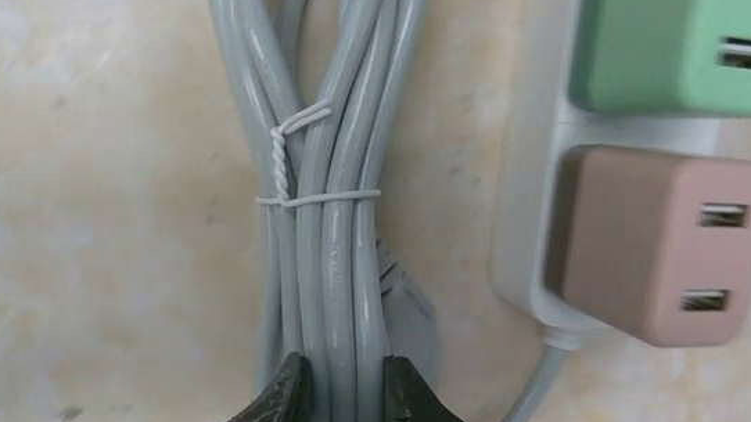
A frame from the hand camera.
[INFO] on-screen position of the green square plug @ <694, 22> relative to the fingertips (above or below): above
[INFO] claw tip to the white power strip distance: 80 millimetres
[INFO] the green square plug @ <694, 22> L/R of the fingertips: right
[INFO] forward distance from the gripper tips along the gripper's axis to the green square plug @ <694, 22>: 26 millimetres
